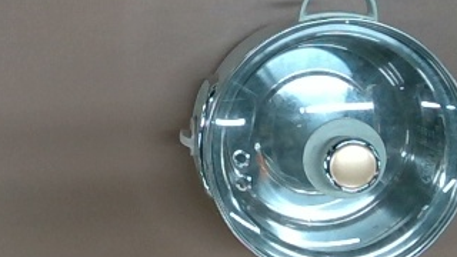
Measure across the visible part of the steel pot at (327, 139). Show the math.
Actual size ~ 24.7 cm
Edge pixels: (239, 239), (428, 50)
Apparent size = sqrt((428 - 239)**2 + (239 - 50)**2) = 267 px
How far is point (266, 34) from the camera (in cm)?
50.3
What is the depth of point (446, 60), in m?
0.619
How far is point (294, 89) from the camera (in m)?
0.586
